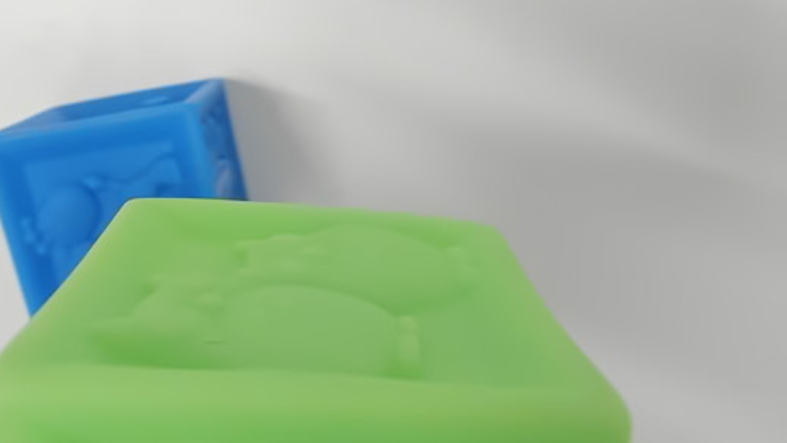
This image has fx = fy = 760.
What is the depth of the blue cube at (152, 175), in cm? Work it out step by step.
Real span: about 6.6 cm
Edges: (2, 222), (236, 150)
Apparent span = sqrt((236 - 2)^2 + (222 - 150)^2) = 245 px
Distance = focal length * real span / apparent span = 760 * 6.6 / 245 = 20.5 cm
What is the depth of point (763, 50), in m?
0.224
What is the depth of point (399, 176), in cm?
23.6
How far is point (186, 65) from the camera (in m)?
0.228
